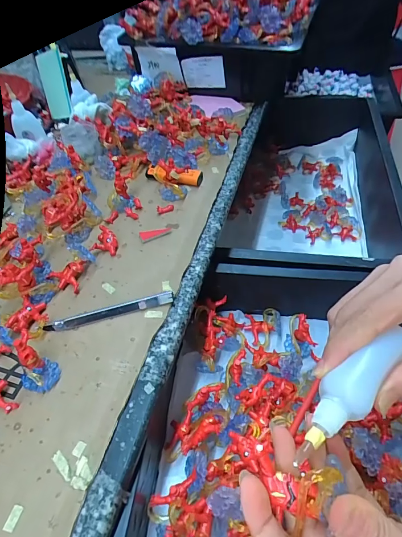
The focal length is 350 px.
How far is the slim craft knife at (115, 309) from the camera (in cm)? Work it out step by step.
Opposite edges: (44, 331), (173, 296)
True size across the line of sight ≈ 14.0 cm
Size in pixels = √((173 − 44)² + (331 − 296)²) = 134 px
Depth = focal length × true size / size in pixels = 350 × 14.0 / 134 = 36.6 cm
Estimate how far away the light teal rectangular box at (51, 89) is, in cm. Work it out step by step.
Opposite edges: (46, 51), (63, 119)
True size across the line of sight ≈ 12.4 cm
Size in pixels = √((63 − 46)² + (119 − 51)²) = 70 px
Depth = focal length × true size / size in pixels = 350 × 12.4 / 70 = 62.0 cm
